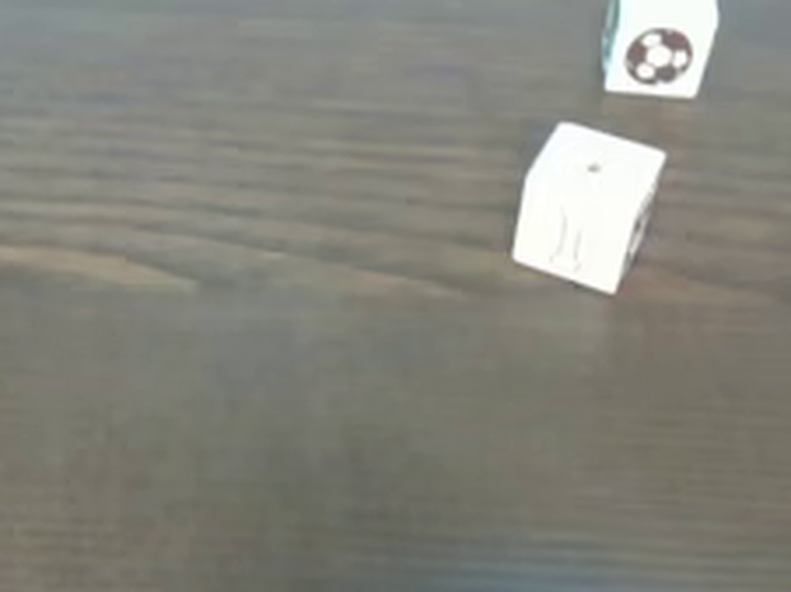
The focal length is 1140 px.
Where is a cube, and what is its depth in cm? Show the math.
Position in the image: (656, 40)
Endpoints: (607, 28), (712, 36)
Size in the image = sqrt((712 - 607)^2 + (36 - 28)^2) = 105 px
Physical size ≈ 3.3 cm
Depth = focal length * physical size / size in the image = 1140 * 3.3 / 105 = 35.8 cm
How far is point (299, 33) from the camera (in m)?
0.393
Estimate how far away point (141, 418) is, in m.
0.281
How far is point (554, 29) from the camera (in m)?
0.400
